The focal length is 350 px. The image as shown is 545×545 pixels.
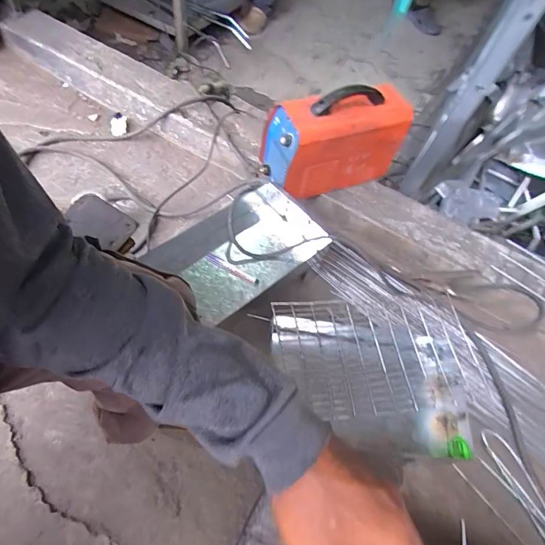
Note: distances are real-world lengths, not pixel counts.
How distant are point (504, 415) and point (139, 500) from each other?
80.4cm

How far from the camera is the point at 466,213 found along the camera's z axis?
3.898ft

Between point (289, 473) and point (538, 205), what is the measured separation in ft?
4.645

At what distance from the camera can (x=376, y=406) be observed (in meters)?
0.609

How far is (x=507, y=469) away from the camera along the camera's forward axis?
71.5 centimetres

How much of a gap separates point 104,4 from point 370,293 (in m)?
2.014

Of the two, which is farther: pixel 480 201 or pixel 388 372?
pixel 480 201

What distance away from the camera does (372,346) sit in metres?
0.663

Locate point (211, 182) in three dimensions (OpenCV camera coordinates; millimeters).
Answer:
(-183, -266, 1033)

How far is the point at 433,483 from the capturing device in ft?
2.280

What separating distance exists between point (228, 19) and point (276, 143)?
4.278 feet

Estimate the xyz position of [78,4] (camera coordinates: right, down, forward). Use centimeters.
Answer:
(-102.1, -140.4, 182.6)

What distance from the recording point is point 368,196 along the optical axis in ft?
3.153

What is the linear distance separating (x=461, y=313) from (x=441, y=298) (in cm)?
6.3

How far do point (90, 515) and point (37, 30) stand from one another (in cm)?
137.0

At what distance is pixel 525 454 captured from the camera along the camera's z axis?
2.515 feet

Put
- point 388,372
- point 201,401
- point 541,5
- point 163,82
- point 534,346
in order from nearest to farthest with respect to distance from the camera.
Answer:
point 201,401, point 388,372, point 541,5, point 534,346, point 163,82

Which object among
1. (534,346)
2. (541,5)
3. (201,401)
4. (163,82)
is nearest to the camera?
(201,401)

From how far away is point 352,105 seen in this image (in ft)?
2.597

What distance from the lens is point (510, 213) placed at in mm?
1210

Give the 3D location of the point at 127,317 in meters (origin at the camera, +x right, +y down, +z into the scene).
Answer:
(-0.104, 0.032, 0.245)

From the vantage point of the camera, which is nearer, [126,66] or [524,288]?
[524,288]
